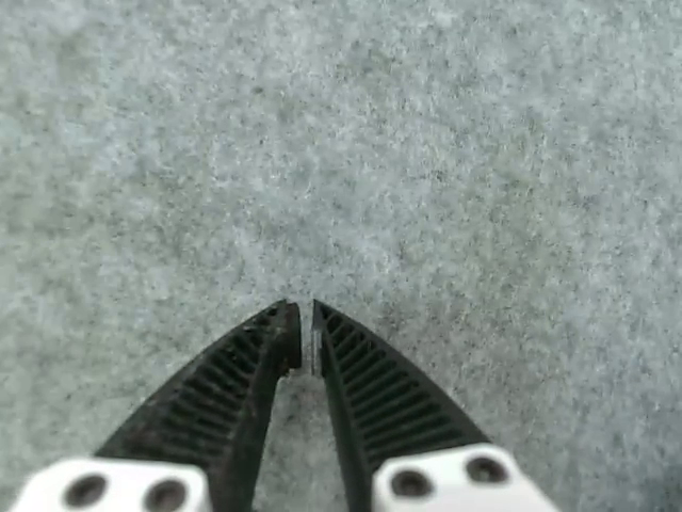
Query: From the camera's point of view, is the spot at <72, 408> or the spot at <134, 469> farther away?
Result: The spot at <72, 408>
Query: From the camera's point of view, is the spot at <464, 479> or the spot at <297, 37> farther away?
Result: The spot at <297, 37>
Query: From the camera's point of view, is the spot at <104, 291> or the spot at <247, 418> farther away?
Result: The spot at <104, 291>
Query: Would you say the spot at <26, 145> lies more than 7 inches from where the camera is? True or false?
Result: False
